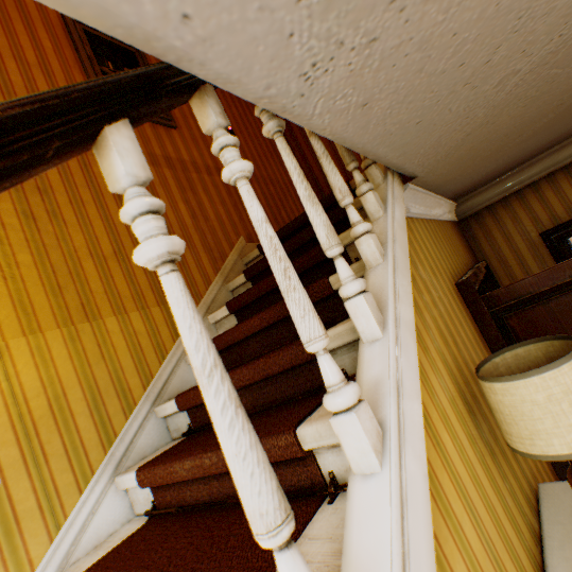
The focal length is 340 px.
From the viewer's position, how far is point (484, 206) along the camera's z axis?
3.93 m

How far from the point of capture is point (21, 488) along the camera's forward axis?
1.63 metres

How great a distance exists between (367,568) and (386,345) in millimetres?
549

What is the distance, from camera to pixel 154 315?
2.47 metres

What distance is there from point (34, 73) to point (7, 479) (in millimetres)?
2704

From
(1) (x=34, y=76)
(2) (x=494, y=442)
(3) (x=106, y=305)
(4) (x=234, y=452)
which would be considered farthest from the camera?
(1) (x=34, y=76)

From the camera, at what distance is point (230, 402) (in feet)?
1.90

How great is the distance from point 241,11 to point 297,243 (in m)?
1.98

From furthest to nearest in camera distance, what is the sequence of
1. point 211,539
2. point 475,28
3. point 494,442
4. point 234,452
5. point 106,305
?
point 106,305
point 494,442
point 211,539
point 475,28
point 234,452

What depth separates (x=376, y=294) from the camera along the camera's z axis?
127cm

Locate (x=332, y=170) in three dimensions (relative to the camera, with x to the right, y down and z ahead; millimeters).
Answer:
(209, -511, 1475)

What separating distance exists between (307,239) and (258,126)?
319 centimetres

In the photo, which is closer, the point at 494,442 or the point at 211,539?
the point at 211,539

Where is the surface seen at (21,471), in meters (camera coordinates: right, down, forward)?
(-1.21, 0.85, 1.65)

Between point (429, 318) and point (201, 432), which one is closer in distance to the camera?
point (429, 318)

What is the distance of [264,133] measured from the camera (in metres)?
1.23

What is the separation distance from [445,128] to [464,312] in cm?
125

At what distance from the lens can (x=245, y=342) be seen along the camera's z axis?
2172 millimetres

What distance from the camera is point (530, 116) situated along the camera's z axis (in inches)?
79.1

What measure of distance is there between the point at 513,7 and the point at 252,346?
191 centimetres

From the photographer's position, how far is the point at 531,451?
3.95 feet

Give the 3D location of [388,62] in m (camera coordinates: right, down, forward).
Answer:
(0.30, -0.64, 0.94)

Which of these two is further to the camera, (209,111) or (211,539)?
(211,539)
